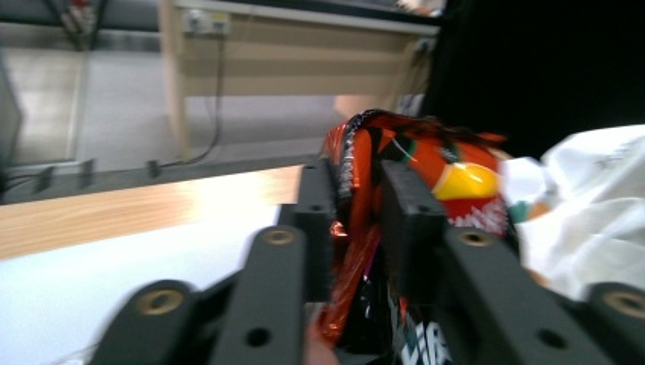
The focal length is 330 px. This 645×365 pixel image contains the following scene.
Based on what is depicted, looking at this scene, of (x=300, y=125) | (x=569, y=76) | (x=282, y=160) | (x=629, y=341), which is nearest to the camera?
(x=629, y=341)

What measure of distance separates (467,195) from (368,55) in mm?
1739

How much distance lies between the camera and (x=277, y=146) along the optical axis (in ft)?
6.241

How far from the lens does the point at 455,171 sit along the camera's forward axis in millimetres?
127

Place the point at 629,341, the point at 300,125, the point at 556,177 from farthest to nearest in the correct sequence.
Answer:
1. the point at 300,125
2. the point at 556,177
3. the point at 629,341

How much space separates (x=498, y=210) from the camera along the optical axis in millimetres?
126

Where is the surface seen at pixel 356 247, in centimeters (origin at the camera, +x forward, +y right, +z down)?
(11.0, 1.1, 2.2)

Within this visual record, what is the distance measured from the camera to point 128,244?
0.983 ft

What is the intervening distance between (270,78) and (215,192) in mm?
1235

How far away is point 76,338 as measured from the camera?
22.9 centimetres

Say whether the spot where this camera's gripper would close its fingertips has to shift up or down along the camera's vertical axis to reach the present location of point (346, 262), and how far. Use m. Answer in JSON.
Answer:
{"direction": "down", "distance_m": 0.025}

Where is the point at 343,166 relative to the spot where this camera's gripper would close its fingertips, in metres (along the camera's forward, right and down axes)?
(0.001, -0.003, -0.007)

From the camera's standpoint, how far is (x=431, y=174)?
0.126m

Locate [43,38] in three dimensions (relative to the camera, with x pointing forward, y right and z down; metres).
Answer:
(2.565, -2.181, -1.126)

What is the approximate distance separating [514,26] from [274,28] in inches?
38.15

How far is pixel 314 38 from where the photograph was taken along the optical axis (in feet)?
4.955

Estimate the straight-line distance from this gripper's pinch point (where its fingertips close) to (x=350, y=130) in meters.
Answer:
0.026

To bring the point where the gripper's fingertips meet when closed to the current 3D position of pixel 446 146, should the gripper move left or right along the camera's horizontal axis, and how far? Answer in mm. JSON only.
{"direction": "right", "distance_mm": 41}

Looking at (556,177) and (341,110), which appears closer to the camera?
(556,177)

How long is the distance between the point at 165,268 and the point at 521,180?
51.4cm

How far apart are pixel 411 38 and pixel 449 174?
1872 mm

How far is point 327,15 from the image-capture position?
52.00 inches

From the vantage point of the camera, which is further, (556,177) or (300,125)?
(300,125)

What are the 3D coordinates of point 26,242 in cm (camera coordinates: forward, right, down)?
(29.9, -27.0, 5.5)

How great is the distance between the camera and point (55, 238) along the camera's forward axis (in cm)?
30.8

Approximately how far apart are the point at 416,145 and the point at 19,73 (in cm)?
276.6

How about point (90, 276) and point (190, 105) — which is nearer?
point (90, 276)
